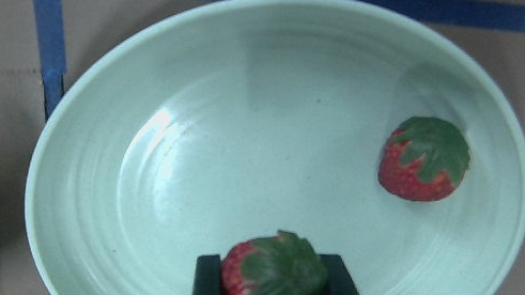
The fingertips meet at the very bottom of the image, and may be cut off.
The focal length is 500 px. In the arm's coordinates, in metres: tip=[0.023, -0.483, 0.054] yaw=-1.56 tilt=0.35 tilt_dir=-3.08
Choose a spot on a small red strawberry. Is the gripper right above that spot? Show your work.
Small red strawberry: pixel (425, 162)
Going straight down, the gripper lands at: (271, 282)
Error right in the image: about 0.056 m
Error up in the image: about 0.021 m
Image right, in the arm's axes = (cos(yaw), sin(yaw)) = (cos(-1.56), sin(-1.56)) = (0.011, -1.000)
Image up, in the arm's axes = (-sin(yaw), cos(yaw)) = (1.000, 0.011)
Move = error right * image right + error up * image up = 0.056 * (0.011, -1.000) + 0.021 * (1.000, 0.011) = (0.022, -0.056) m
New position = tip + move = (0.023, -0.483) + (0.022, -0.056) = (0.045, -0.539) m
Length of the move = sqrt(0.022^2 + (-0.056)^2) = 0.060 m
Lined up (within 0.02 m)? 0.060 >= 0.02, so no
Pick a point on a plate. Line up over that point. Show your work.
Plate: pixel (237, 122)
Going straight down, the gripper lands at: (271, 282)
Error right in the image: about -0.010 m
Error up in the image: about 0.027 m
Image right, in the arm's axes = (cos(yaw), sin(yaw)) = (cos(-1.56), sin(-1.56)) = (0.011, -1.000)
Image up, in the arm's axes = (-sin(yaw), cos(yaw)) = (1.000, 0.011)
Move = error right * image right + error up * image up = -0.010 * (0.011, -1.000) + 0.027 * (1.000, 0.011) = (0.027, 0.010) m
New position = tip + move = (0.023, -0.483) + (0.027, 0.010) = (0.050, -0.473) m
Length of the move = sqrt(0.027^2 + 0.010^2) = 0.029 m
Lined up already (within 0.02 m)? 0.029 >= 0.02, so no
